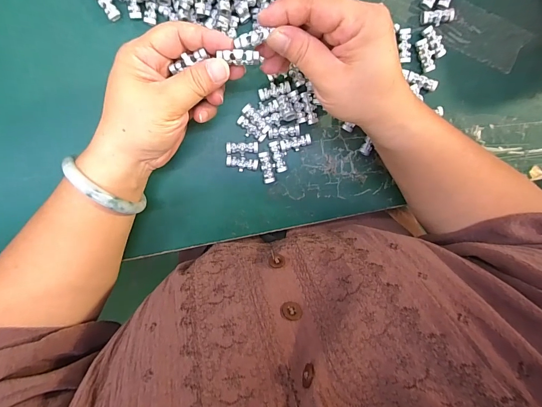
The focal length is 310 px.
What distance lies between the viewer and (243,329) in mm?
193

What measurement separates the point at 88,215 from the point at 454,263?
0.274m

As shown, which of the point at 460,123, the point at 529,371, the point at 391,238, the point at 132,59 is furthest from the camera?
the point at 460,123

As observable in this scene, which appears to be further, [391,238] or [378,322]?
[391,238]

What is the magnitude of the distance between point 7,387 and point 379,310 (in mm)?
247

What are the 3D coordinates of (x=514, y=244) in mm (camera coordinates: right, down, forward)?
(190, 32, 243)

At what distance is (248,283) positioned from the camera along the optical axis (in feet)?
0.708

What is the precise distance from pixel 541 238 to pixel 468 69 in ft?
0.563

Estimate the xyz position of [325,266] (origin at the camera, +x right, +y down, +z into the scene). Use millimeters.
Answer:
(39, 46, 224)

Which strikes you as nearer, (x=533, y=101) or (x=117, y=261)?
(x=117, y=261)

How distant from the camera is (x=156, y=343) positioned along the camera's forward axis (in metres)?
0.194

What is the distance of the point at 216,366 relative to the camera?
178 mm

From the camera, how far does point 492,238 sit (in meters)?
0.252

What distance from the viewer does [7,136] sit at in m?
0.269

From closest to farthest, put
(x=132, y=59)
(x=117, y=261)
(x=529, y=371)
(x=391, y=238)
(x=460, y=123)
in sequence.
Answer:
1. (x=529, y=371)
2. (x=132, y=59)
3. (x=391, y=238)
4. (x=117, y=261)
5. (x=460, y=123)

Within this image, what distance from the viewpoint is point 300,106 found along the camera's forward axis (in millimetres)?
286

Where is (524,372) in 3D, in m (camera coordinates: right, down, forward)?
(0.129, 0.086, 0.158)

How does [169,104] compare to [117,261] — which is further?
[117,261]

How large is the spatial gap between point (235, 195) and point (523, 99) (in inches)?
12.13

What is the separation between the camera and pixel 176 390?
17.0 centimetres

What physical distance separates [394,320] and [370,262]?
0.044m

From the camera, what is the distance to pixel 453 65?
0.994 feet

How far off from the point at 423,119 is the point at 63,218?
0.910ft
